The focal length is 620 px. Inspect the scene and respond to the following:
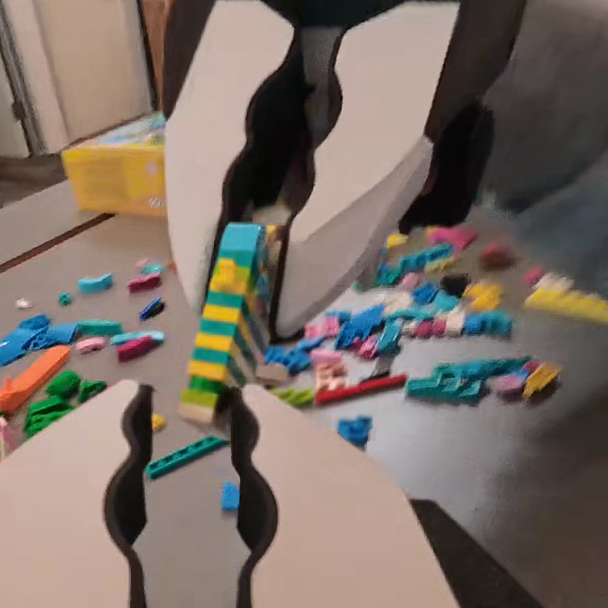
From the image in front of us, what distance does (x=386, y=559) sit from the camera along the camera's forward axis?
0.269 ft

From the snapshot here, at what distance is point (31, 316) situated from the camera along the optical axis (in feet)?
1.418

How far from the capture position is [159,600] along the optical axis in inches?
8.01

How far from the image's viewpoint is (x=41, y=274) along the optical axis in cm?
50.6
